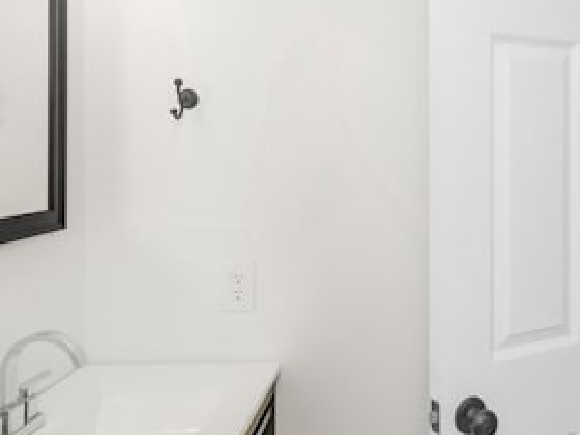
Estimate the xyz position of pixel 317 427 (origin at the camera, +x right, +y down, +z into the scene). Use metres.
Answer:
(0.09, 0.59, 1.94)

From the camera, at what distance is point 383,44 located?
1.84 meters

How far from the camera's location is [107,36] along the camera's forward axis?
6.40ft

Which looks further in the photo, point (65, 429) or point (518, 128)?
point (65, 429)

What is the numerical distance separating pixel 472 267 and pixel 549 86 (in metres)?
0.41

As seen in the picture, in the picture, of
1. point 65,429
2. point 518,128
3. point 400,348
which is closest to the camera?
point 518,128

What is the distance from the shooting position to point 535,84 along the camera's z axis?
1290 millimetres

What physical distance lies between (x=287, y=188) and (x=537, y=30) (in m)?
0.86

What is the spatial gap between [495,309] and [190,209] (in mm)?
956

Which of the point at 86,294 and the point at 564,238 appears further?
the point at 86,294

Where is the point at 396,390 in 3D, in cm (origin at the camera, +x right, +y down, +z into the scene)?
(31, 49, 190)

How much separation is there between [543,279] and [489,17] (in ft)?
1.82

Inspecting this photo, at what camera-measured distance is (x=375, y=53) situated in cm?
184

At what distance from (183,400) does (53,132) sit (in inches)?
28.8

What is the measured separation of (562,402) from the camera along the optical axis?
4.51 ft

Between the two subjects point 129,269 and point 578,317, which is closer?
point 578,317

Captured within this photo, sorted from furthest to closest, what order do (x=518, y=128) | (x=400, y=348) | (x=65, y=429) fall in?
(x=400, y=348) > (x=65, y=429) > (x=518, y=128)

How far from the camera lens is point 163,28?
1.92m

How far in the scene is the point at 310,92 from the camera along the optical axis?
73.9 inches

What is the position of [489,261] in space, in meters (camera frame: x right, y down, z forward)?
(0.40, 0.09, 1.29)

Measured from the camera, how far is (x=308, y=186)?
190 cm

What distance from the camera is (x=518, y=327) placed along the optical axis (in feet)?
4.35

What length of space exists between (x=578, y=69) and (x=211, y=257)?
1.12 meters
